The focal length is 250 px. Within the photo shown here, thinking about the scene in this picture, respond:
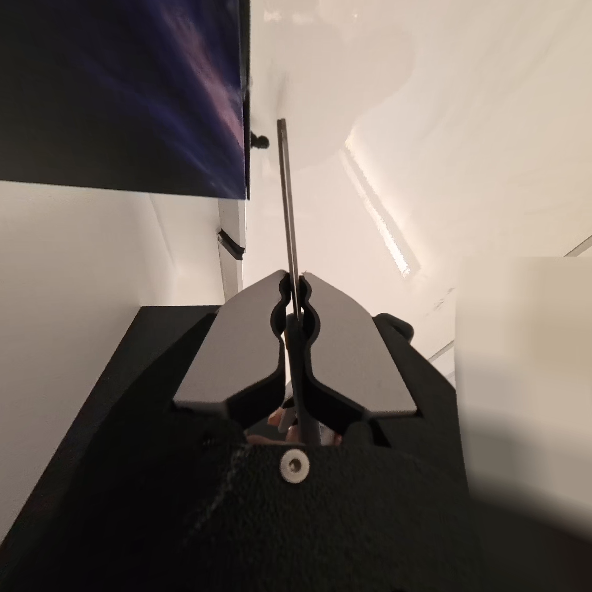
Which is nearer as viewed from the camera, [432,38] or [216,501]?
[216,501]

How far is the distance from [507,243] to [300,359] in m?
0.988

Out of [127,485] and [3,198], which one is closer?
[127,485]

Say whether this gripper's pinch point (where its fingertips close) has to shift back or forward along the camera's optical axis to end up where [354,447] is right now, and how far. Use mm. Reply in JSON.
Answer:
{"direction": "back", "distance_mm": 91}

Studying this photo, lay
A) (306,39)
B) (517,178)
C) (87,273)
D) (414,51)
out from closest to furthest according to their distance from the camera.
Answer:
(87,273)
(306,39)
(414,51)
(517,178)

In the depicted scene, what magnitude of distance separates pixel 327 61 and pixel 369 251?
46.5 cm

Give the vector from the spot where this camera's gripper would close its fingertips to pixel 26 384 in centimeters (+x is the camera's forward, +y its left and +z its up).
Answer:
(10.4, 26.7, -9.8)

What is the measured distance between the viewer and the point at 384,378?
71 millimetres

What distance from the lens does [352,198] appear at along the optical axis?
61.0 cm

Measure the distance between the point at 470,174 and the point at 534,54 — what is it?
0.211m

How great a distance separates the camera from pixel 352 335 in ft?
0.282

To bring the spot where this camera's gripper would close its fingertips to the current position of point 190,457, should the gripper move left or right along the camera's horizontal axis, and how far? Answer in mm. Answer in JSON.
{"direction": "left", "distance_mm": 20}

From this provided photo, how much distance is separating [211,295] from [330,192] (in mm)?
507

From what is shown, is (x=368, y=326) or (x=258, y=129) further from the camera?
(x=258, y=129)

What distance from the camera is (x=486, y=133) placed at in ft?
1.731

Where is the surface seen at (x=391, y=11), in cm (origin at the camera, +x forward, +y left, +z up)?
(37.1, -14.3, 42.6)

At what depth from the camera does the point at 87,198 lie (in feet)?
1.109

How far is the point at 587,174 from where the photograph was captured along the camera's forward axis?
0.638 m

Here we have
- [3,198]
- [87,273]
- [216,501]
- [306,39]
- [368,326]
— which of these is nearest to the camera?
[216,501]

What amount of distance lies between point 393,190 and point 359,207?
86 mm

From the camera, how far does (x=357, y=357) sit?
0.255 ft

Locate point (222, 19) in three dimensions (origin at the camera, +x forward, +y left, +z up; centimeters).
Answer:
(7.3, 2.2, 8.1)

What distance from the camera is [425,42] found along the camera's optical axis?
1.323ft

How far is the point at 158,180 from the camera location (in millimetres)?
174

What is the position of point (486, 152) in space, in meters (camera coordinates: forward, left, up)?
(0.560, -0.429, 0.323)

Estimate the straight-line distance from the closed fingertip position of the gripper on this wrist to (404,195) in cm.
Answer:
60.0

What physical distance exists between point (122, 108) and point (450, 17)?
1.782ft
